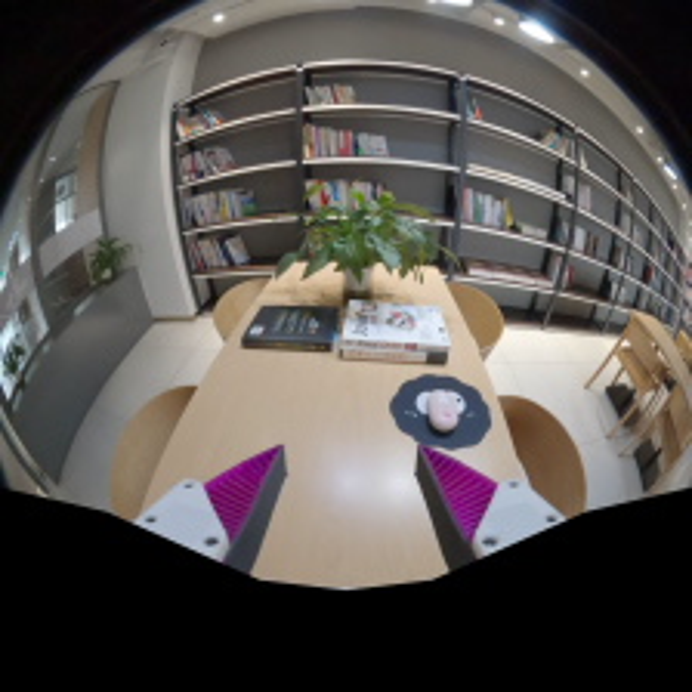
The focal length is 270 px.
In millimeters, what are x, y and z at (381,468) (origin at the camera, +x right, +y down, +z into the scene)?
(60, 212, 432)

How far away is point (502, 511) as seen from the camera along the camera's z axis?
0.07 metres

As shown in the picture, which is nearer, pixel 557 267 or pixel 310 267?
pixel 310 267

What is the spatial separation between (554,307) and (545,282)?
0.66 meters

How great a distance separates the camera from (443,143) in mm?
1535

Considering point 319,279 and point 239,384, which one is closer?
point 239,384

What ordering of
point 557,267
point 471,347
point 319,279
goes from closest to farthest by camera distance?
point 471,347 < point 319,279 < point 557,267

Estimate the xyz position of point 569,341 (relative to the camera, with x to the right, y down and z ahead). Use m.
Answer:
(2.219, -0.038, 1.983)

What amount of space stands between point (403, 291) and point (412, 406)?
528 mm

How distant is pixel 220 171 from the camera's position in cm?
163.2

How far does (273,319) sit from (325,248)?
0.816 ft

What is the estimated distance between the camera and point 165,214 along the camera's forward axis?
1.65 meters

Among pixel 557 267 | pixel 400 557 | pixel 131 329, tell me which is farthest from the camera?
pixel 131 329

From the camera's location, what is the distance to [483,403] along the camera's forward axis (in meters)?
0.53

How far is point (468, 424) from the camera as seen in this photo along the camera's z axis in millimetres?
493

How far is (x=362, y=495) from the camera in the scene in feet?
1.28

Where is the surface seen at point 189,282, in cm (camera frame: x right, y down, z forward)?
(-144.0, -57.5, 214.0)

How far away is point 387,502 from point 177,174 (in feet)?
8.14

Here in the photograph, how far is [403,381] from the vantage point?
0.60 m

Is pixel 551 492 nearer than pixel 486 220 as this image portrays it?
Yes

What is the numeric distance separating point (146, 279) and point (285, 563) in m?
2.73

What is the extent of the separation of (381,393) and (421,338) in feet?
0.58

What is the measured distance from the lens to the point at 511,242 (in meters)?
1.98
